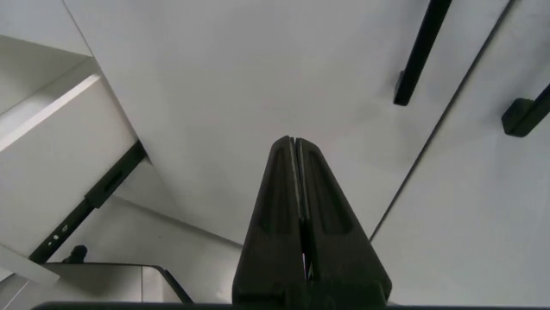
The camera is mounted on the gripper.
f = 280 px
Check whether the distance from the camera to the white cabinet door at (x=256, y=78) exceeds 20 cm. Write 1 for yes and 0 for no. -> 1
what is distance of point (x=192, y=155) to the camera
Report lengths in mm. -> 458 mm
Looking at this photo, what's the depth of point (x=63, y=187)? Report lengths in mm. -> 388 mm
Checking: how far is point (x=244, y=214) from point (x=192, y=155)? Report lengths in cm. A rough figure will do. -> 16 cm
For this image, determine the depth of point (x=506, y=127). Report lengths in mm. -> 202 mm
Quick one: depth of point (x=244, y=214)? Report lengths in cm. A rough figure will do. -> 54 cm
